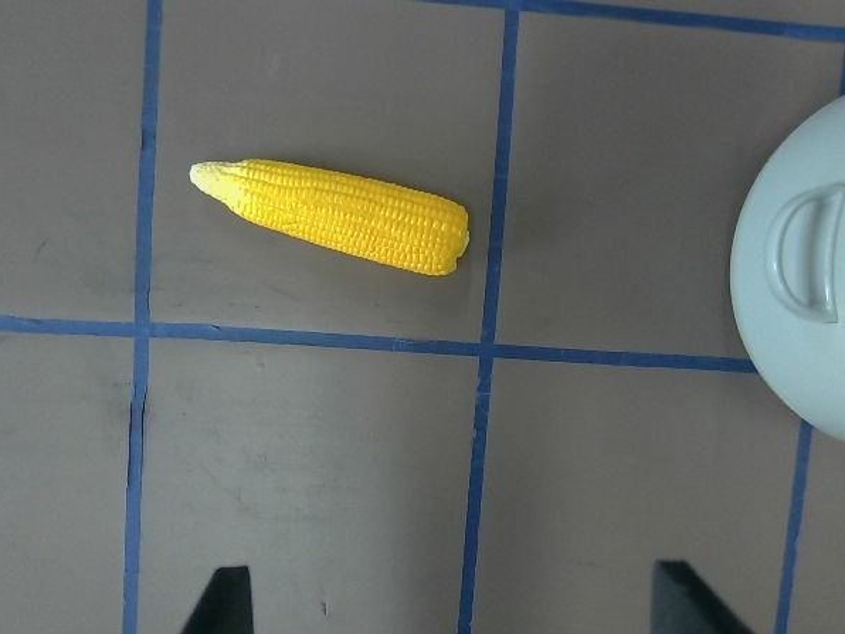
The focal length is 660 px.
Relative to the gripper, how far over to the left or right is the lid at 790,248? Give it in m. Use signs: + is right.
+0.208
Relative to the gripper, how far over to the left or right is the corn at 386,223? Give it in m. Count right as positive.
-0.018
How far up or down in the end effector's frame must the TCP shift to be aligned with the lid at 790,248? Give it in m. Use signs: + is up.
+0.088
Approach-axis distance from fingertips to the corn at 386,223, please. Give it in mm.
258
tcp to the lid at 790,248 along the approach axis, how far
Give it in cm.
21.5
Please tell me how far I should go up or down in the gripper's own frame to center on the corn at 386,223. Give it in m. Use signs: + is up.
+0.105
